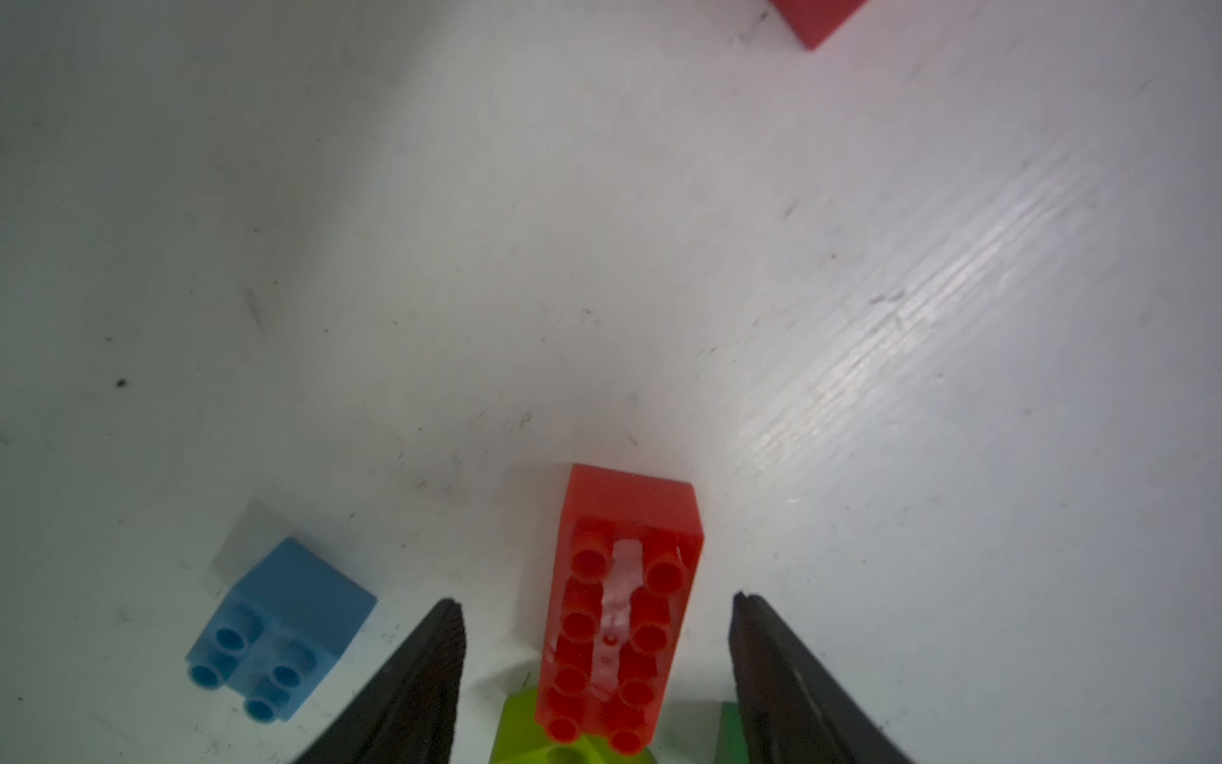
**Question:** How far is the small blue brick at pixel (281,628) from the loose red brick at pixel (625,615)?
[A] 142 millimetres [B] 87 millimetres
**Answer:** [B] 87 millimetres

**Question:** how wide would u say the small blue brick at pixel (281,628) is
**Answer:** 31 millimetres

**Question:** Let me know the depth of the small blue brick at pixel (281,628).
[A] 228 millimetres [B] 24 millimetres [C] 108 millimetres [D] 51 millimetres
**Answer:** [C] 108 millimetres

